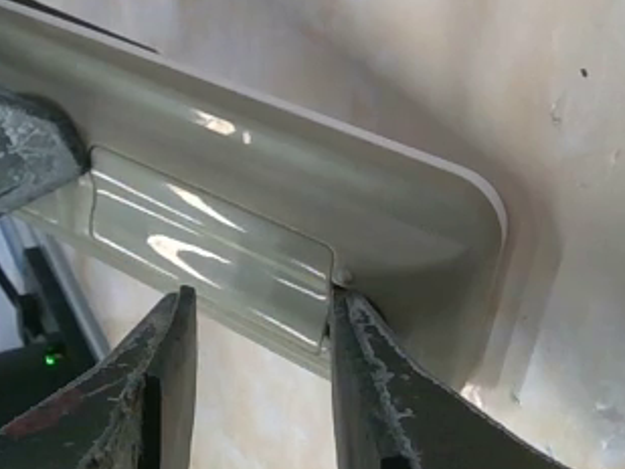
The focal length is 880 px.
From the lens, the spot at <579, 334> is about 14 centimetres away.
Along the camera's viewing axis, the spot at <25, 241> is 51 centimetres out.
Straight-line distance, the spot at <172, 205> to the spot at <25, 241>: 38 centimetres.
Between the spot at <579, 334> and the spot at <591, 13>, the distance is 5 centimetres.
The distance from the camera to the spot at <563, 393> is 14 centimetres.
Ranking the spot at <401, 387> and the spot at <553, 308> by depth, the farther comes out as the spot at <553, 308>.
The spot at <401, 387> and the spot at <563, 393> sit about 5 centimetres from each other.
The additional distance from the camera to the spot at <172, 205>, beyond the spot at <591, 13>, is 4 centimetres.
